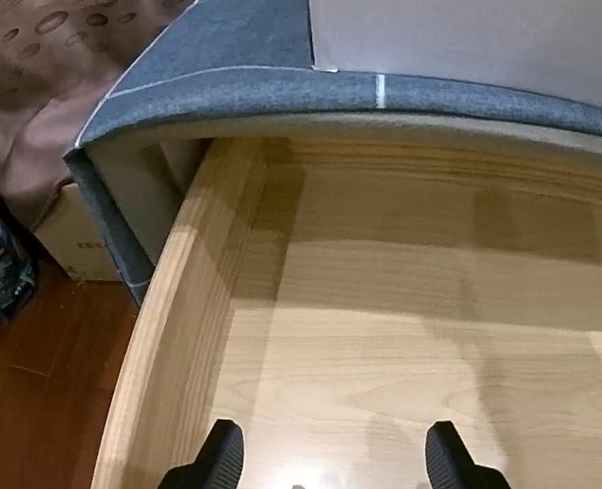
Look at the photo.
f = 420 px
1. hey which is further back, the spot at pixel (264, 213) or the wooden drawer near (175, 363)
spot at pixel (264, 213)
2. When you look at this photo, can you tell me which of the two, the spot at pixel (445, 383) or the spot at pixel (549, 277), is positioned farther away from the camera that took it?
spot at pixel (549, 277)
3. Quick one: depth of the blue-topped cabinet near (230, 54)? Give it in centimeters. Leave out the unit.
18.1
